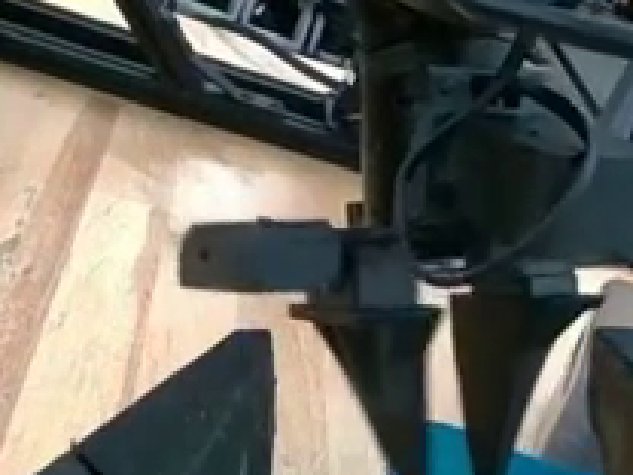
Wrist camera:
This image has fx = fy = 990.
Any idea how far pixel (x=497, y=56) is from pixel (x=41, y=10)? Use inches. 18.9 inches
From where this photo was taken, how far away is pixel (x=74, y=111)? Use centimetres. 64.3 centimetres
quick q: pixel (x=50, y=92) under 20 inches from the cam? no
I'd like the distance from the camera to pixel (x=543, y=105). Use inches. 12.1 inches
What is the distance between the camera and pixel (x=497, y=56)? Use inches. 12.1 inches
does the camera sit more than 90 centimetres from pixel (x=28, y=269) no
